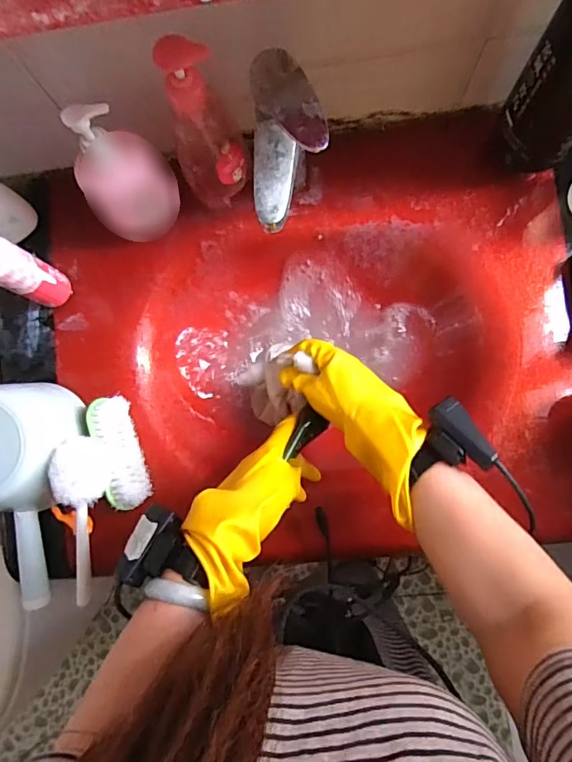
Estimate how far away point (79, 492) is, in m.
0.494
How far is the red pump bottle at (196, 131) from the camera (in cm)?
48.2
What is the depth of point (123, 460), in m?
0.512
